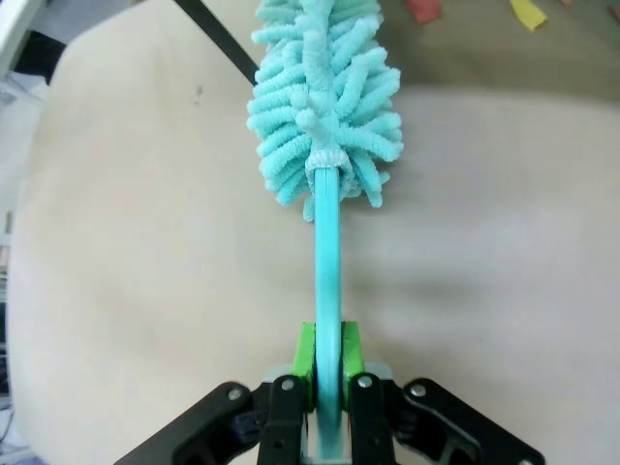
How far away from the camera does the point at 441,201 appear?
19.8 cm

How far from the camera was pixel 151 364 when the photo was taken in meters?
0.25

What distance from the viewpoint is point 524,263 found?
17.7 cm

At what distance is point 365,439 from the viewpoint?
79mm

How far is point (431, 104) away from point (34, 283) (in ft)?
1.44

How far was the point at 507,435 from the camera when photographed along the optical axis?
0.242 feet

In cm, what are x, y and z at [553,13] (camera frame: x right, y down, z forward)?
(19.5, -18.1, 18.4)

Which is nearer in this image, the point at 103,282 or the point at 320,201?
the point at 320,201

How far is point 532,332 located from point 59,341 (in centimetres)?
41.2

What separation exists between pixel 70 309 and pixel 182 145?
0.20 metres

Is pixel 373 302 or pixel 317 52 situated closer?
pixel 317 52

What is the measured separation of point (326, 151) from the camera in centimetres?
13.4

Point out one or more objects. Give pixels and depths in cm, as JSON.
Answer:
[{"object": "handle", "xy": [328, 261], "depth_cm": 12.8}]

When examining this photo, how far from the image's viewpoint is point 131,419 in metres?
0.25

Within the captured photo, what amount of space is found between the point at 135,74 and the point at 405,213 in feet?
1.00

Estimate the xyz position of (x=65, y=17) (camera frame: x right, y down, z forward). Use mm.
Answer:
(-2082, -1903, 2007)

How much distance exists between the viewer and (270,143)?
144 millimetres

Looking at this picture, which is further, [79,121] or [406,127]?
[79,121]
